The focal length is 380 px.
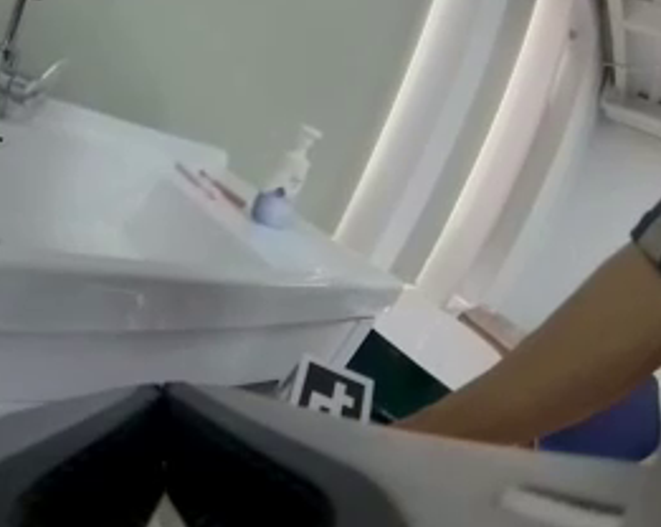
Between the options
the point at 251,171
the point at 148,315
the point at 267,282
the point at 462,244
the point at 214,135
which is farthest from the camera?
the point at 462,244

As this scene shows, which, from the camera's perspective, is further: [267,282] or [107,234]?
[107,234]

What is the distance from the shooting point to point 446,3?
1368 millimetres

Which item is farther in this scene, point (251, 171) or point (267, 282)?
point (251, 171)

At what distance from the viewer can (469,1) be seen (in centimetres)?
133.5

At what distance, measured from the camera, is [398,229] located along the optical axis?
5.234ft

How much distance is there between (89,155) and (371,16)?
103.8 cm

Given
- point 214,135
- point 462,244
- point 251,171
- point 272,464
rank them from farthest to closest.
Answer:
point 462,244
point 251,171
point 214,135
point 272,464

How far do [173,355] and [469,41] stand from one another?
1511 millimetres

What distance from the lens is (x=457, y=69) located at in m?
1.381

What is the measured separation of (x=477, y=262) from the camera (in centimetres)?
307.0

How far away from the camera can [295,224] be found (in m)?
0.658

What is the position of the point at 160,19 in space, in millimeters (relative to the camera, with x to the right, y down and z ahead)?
(-322, -530, 664)

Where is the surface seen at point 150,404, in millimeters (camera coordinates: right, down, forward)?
(-41, 36, 86)

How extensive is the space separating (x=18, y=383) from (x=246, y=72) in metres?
0.911

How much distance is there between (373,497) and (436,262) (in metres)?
2.482

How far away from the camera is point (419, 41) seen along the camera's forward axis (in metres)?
1.404

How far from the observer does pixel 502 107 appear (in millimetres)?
2217

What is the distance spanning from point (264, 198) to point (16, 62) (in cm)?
43.6

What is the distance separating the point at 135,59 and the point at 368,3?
2.611ft

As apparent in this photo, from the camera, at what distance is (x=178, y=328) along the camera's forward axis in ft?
0.918

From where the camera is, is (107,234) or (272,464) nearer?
(272,464)

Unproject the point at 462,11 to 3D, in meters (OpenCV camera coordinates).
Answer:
(0.563, -0.891, 1.349)
